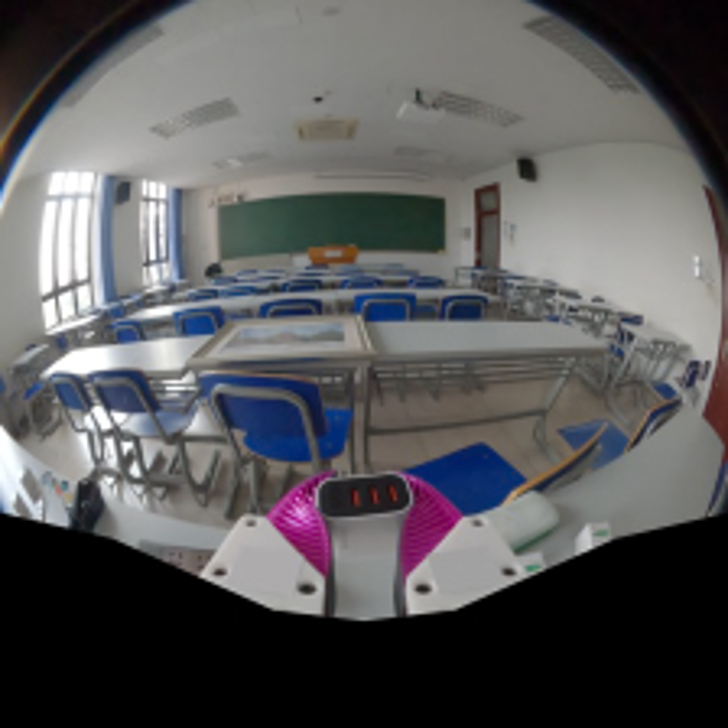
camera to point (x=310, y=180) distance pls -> 5.50 m.
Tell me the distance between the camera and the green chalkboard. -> 5.93 m.
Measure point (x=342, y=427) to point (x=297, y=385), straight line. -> 0.42 m.
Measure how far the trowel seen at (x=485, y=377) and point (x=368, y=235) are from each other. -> Trowel not found.
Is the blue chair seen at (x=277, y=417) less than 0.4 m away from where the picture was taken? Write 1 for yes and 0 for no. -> 0
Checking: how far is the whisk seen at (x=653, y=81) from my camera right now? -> Can't see any whisk.
